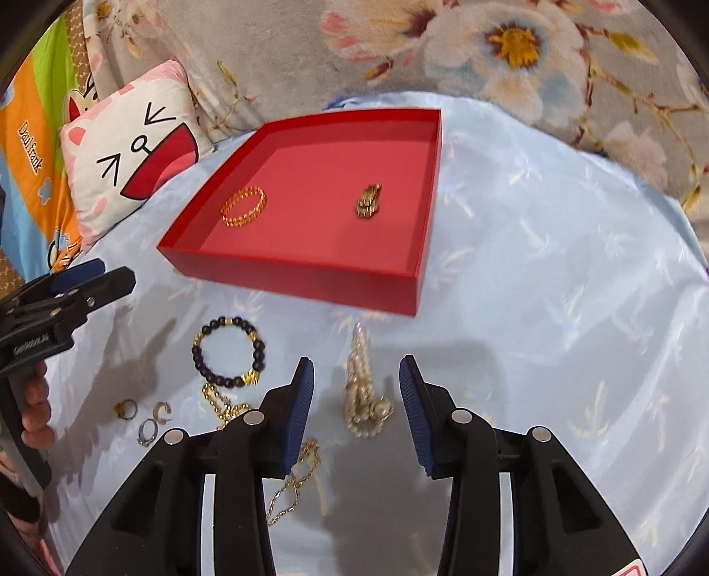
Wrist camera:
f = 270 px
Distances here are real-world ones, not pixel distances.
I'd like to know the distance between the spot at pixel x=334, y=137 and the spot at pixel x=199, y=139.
Around 34.5cm.

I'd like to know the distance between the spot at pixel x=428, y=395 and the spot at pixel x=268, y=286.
Around 15.6cm.

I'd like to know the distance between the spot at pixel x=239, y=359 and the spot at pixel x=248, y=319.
Around 3.5cm.

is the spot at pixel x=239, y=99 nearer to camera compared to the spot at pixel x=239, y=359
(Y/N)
N

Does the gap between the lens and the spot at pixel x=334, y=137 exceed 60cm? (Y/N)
N

